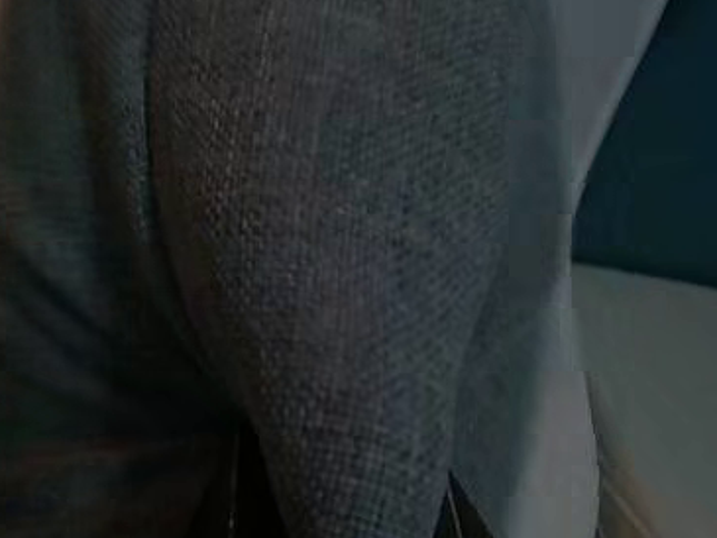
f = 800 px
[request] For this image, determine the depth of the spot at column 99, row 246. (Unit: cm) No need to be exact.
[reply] About 11cm from the camera.
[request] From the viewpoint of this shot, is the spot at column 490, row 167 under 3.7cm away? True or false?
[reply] false
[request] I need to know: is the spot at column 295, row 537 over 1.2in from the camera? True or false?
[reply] true
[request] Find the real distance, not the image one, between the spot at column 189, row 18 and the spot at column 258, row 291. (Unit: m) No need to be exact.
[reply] Looks like 0.04m.
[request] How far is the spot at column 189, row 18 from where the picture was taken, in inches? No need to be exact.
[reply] Roughly 4in.
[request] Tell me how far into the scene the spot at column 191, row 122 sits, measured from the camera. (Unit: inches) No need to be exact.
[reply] Its depth is about 3in.
